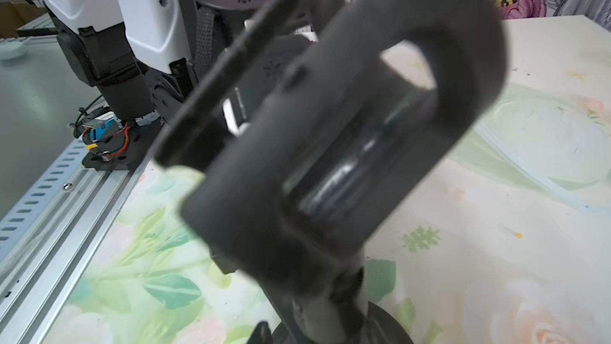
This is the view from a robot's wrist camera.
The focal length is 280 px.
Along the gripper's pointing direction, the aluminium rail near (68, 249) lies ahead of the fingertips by 15.2 cm.
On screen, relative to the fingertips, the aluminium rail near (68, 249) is higher.
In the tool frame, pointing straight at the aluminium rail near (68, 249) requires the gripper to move down.
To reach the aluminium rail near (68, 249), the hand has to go left.
